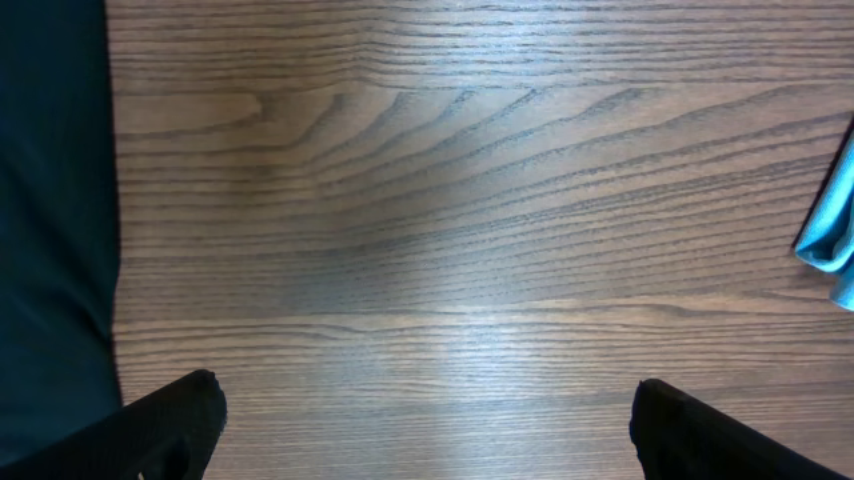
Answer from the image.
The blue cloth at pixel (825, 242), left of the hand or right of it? Right
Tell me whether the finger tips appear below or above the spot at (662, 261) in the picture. Below
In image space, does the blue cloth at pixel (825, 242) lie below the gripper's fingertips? No
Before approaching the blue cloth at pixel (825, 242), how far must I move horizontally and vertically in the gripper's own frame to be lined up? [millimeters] 231 millimetres to the right; 37 millimetres down
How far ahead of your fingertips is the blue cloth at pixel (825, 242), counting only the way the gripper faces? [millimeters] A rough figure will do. 153 millimetres
